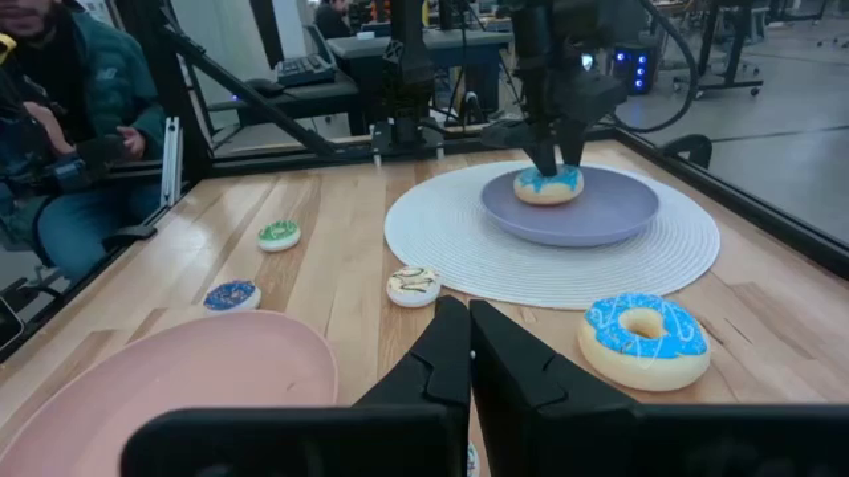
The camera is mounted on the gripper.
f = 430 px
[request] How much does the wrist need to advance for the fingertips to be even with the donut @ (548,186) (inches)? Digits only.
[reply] 15.9
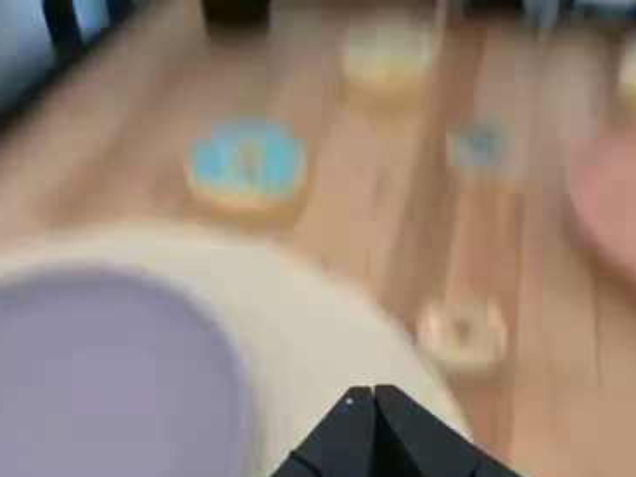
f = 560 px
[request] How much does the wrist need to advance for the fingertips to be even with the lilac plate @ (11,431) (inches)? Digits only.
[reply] 5.2
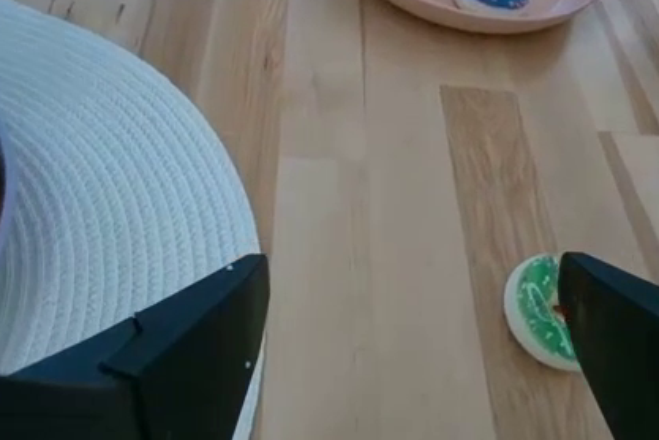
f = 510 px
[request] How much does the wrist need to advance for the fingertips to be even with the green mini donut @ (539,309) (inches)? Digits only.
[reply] 3.0
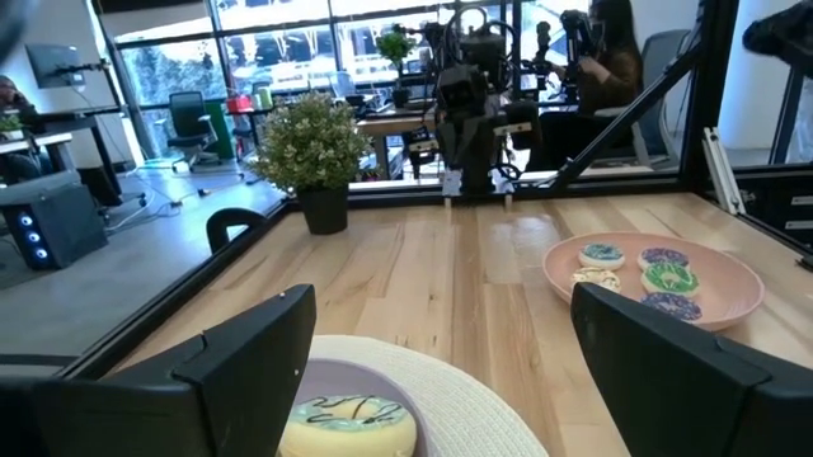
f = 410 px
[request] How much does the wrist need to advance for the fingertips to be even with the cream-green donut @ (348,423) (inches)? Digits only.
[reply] 3.3
